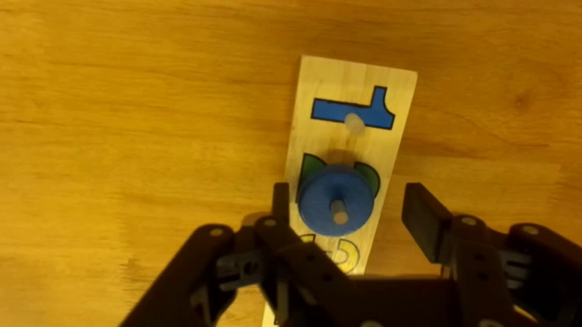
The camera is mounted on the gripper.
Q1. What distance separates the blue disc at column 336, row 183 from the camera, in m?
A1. I'd say 0.160 meters.

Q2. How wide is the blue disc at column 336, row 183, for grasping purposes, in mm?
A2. Probably around 37 millimeters.

